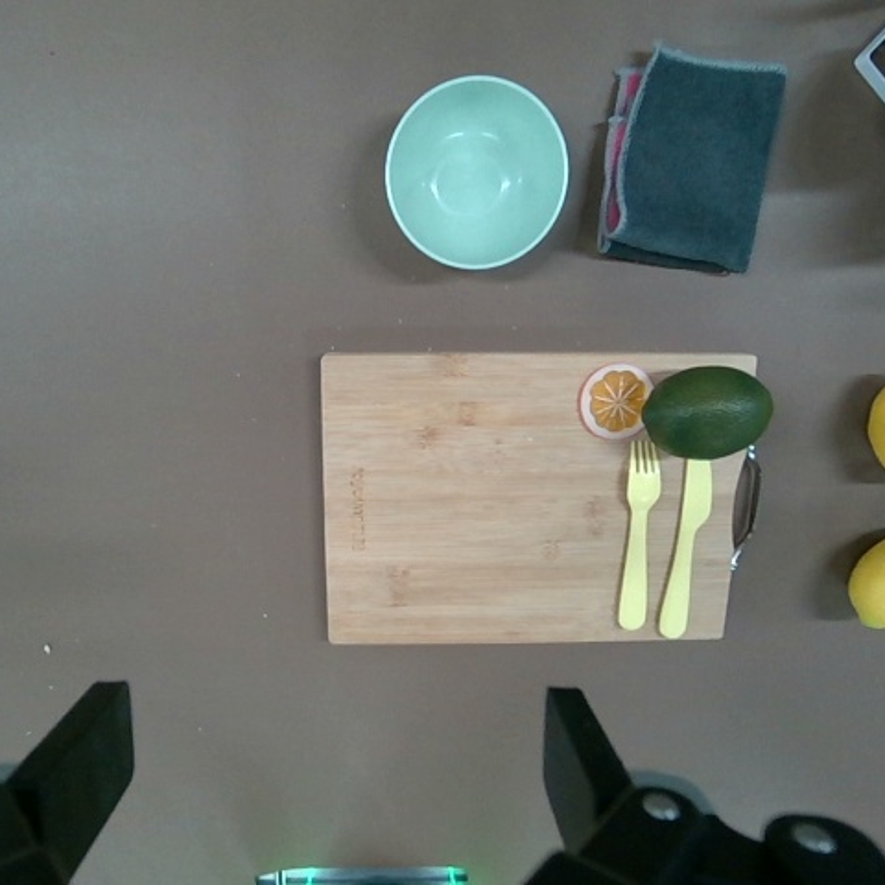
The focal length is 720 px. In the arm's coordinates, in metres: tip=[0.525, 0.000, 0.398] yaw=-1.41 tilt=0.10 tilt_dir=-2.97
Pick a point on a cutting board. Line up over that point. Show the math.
Cutting board: at (480, 515)
Where the gripper would land: (371, 416)
Offset right in the image: about 0.084 m
Offset up in the image: about -0.081 m
Image right, in the arm's axes = (cos(yaw), sin(yaw)) = (cos(-1.41), sin(-1.41)) = (0.160, -0.987)
Image up, in the arm's axes = (-sin(yaw), cos(yaw)) = (0.987, 0.160)
Move = offset right * image right + offset up * image up = 0.084 * (0.160, -0.987) + (-0.081) * (0.987, 0.160) = (-0.067, -0.096) m
Target = tip + move = (0.525, 0.000) + (-0.067, -0.096) = (0.458, -0.096) m
Length of the move = sqrt((-0.067)^2 + (-0.096)^2) = 0.117 m
Already lined up (within 0.02 m)? 0.117 >= 0.02, so no
